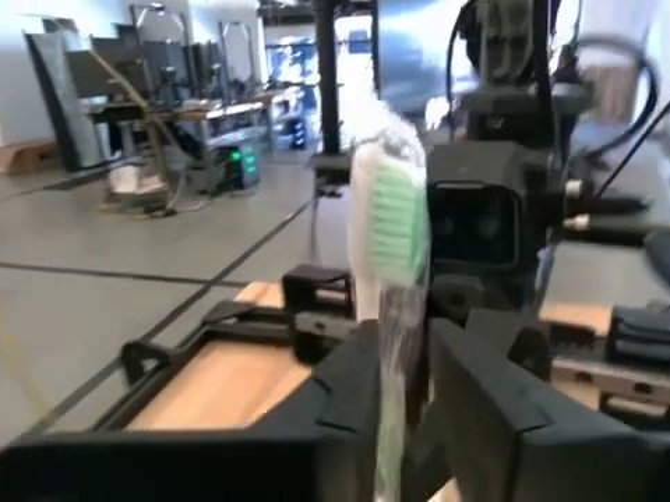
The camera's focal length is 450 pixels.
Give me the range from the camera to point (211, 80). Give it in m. Its depth is about 5.16m.
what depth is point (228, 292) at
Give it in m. 2.70m, roughly.
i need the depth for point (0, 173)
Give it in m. Approximately 5.96m.
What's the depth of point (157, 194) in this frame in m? That's 4.41m.
